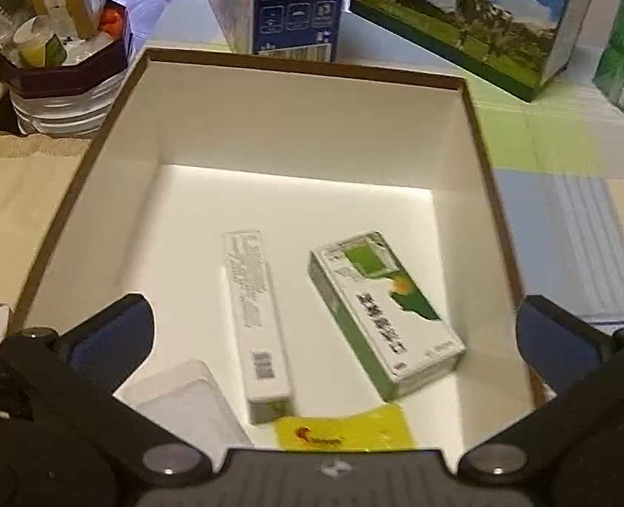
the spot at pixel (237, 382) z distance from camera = 35.3 cm
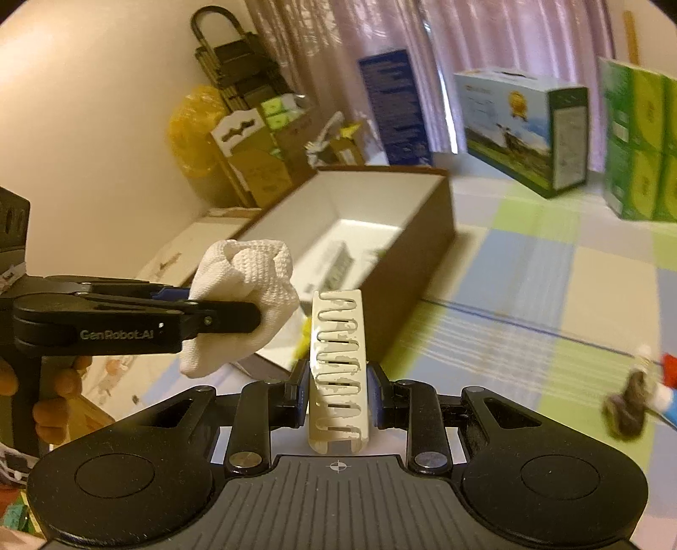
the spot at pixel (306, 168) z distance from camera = 123.1 cm
